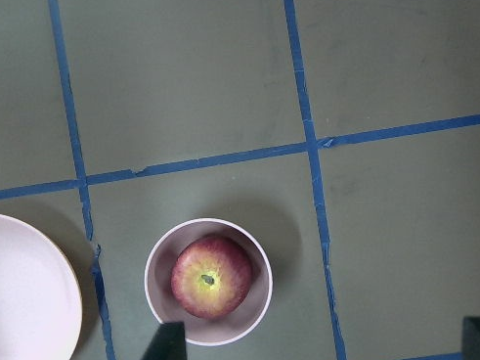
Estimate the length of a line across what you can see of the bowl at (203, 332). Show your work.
Real span ≈ 12.0 cm
Endpoints: (155, 244), (262, 317)
Span in the image = √((262 − 155)² + (317 − 244)²) = 130 px
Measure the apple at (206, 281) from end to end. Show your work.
Real span ≈ 7.3 cm
Endpoints: (183, 305), (241, 247)
Span in the image = √((241 − 183)² + (305 − 247)²) = 82 px
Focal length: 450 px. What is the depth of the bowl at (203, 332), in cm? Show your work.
Distance from the camera = focal length × real span ÷ span in the image = 450 × 12.0 ÷ 130 = 41.5 cm
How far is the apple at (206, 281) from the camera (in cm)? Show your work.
Distance from the camera = focal length × real span ÷ span in the image = 450 × 7.3 ÷ 82 = 40.1 cm
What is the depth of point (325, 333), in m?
0.472
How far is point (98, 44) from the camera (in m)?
0.467
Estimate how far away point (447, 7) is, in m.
0.448
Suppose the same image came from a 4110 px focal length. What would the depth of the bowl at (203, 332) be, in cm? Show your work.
Distance from the camera = focal length × real span ÷ span in the image = 4110 × 12.0 ÷ 130 = 379.4 cm
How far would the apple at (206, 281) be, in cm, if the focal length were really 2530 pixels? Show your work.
Distance from the camera = focal length × real span ÷ span in the image = 2530 × 7.3 ÷ 82 = 225.2 cm
